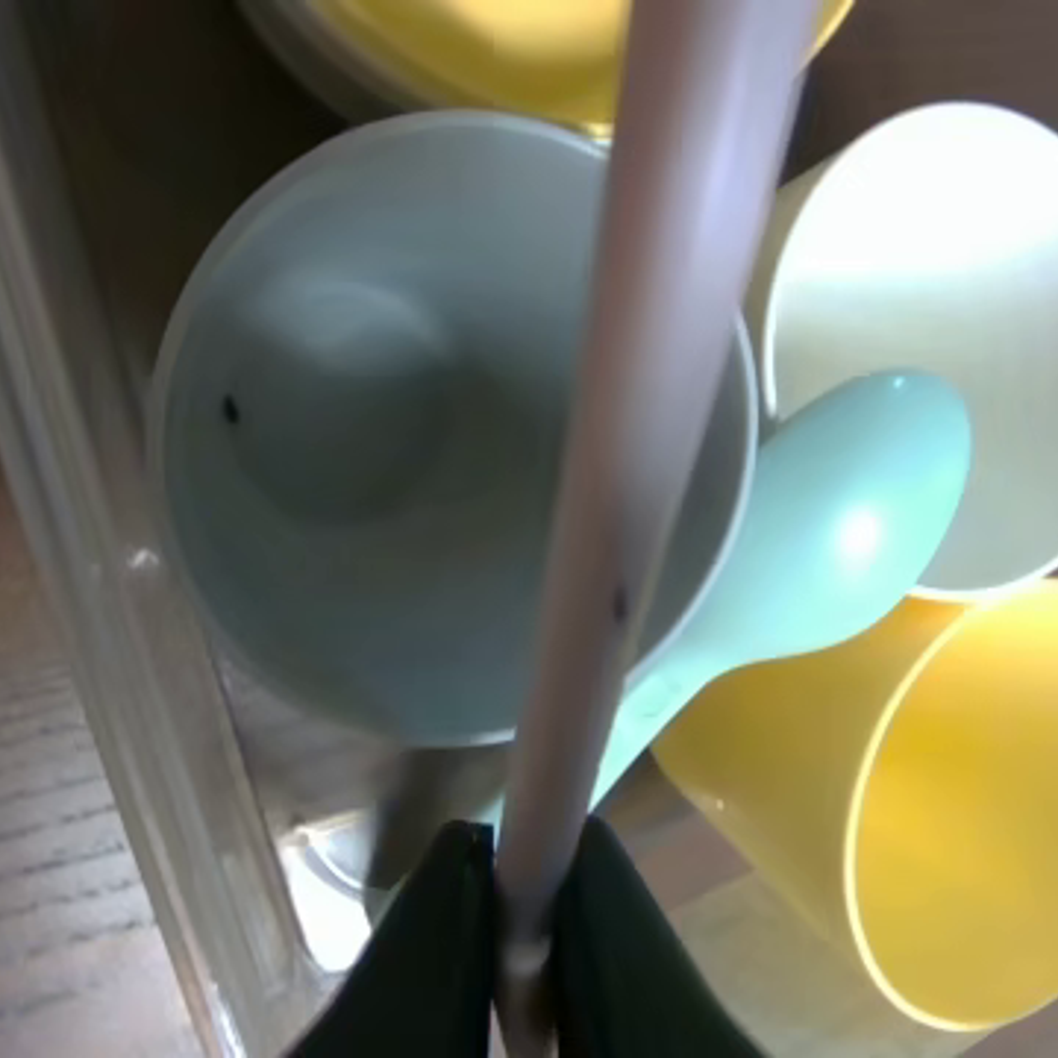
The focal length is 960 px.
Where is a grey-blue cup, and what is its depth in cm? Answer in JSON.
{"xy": [360, 412], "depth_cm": 18.3}
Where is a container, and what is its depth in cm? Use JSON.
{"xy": [98, 119], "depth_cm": 17.3}
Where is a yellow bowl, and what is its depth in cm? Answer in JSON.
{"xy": [524, 57], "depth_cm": 16.7}
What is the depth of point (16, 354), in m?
0.173
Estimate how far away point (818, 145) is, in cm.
23.5
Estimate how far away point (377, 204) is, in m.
0.127
